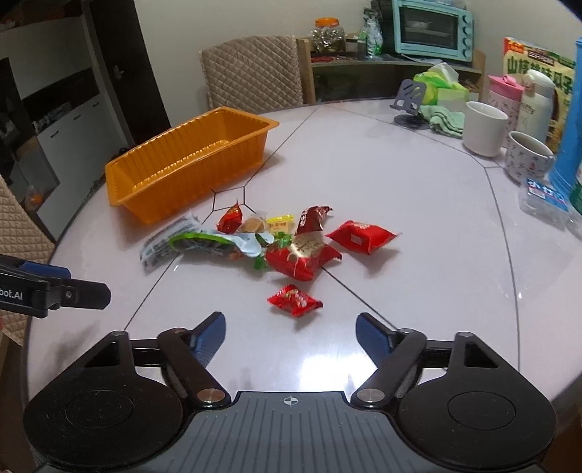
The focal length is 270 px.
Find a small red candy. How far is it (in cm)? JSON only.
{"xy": [290, 299], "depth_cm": 23.1}
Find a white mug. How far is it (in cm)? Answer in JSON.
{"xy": [483, 133], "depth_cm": 34.9}
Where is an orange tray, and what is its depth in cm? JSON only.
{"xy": [146, 191], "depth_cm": 32.0}
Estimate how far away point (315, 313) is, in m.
0.239
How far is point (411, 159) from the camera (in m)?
0.395
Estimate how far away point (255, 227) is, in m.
0.310
